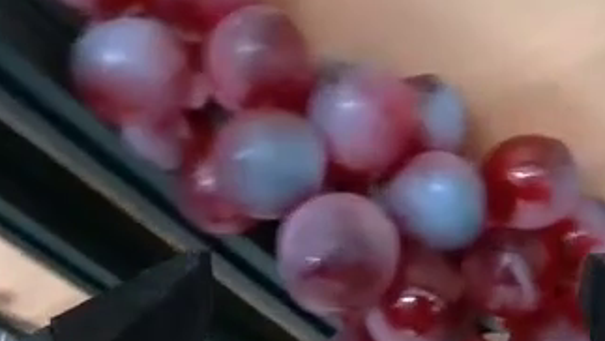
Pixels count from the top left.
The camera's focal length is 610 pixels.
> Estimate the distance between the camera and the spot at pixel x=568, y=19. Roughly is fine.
About 11 cm.
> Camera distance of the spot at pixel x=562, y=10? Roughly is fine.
About 11 cm.
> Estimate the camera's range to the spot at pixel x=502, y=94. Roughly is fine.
About 13 cm.
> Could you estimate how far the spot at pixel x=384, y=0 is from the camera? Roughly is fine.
About 12 cm.
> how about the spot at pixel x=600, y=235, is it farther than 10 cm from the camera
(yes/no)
Yes.
